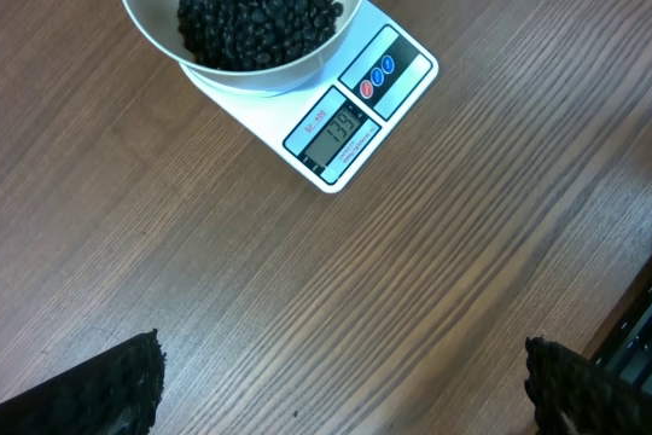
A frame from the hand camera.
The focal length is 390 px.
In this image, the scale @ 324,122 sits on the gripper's left.
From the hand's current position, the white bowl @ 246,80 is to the left.
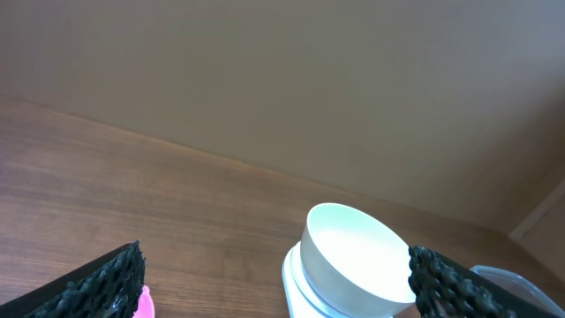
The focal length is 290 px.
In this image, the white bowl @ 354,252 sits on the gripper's right.
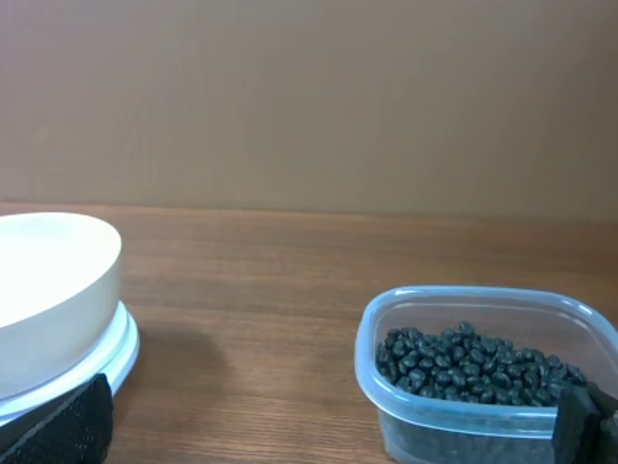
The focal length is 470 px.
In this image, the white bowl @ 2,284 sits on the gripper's left.
